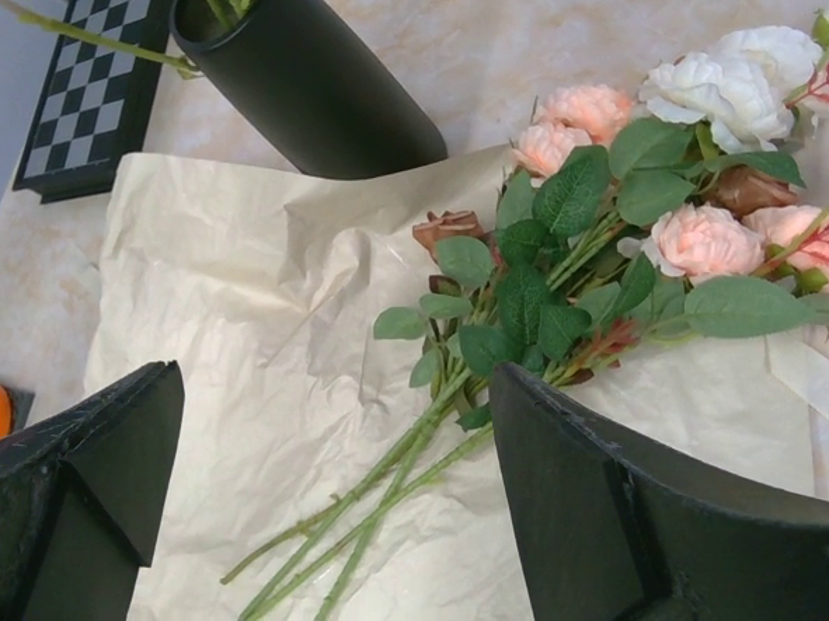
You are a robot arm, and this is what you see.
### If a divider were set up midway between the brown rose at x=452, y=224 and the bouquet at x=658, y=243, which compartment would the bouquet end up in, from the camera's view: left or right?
right

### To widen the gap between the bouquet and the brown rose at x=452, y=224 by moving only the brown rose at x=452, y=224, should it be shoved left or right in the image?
left

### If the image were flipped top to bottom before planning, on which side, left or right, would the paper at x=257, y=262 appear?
left

